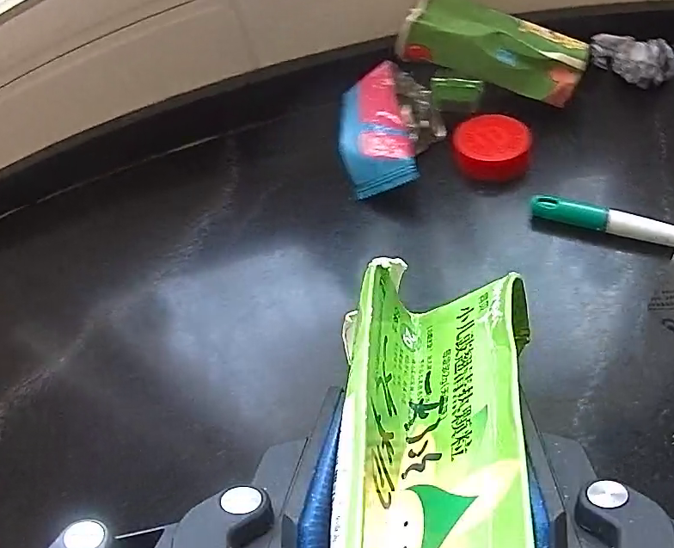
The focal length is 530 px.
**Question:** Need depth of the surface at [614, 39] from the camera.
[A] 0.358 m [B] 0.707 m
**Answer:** A

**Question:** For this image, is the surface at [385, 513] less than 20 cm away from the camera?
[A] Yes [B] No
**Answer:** A

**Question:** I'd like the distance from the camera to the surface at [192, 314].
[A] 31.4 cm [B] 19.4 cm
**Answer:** A

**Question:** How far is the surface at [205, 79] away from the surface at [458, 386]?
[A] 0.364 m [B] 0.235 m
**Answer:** A

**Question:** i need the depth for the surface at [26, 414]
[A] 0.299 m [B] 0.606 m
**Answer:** A

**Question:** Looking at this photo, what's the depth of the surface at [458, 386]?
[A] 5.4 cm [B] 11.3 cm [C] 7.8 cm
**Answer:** B

